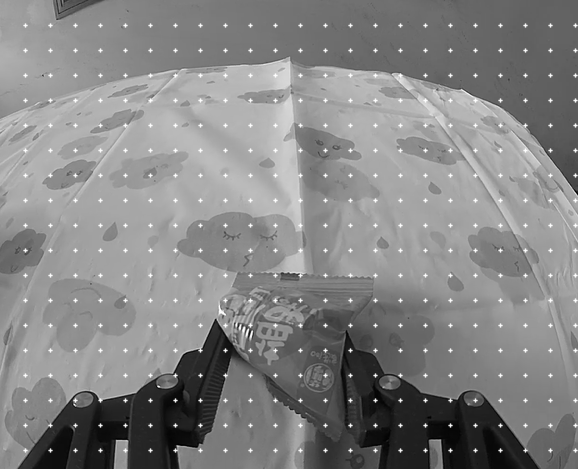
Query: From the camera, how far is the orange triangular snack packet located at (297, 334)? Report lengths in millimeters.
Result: I'd estimate 88 mm.
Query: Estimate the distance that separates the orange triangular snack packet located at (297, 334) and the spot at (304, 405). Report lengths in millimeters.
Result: My estimate is 23 mm.
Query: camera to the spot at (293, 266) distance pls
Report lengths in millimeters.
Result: Around 152 mm.
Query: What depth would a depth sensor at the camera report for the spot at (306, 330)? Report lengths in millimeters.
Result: 89 mm or so.
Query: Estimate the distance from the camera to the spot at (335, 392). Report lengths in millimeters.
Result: Roughly 80 mm.
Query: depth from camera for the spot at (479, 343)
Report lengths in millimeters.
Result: Roughly 123 mm.
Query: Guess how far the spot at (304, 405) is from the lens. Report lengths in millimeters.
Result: Roughly 79 mm from the viewpoint.
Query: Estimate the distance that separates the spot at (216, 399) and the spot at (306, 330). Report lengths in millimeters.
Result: I get 38 mm.
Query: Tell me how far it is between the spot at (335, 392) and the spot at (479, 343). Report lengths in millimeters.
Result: approx 98 mm
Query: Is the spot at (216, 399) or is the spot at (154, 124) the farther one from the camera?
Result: My answer is the spot at (154, 124).
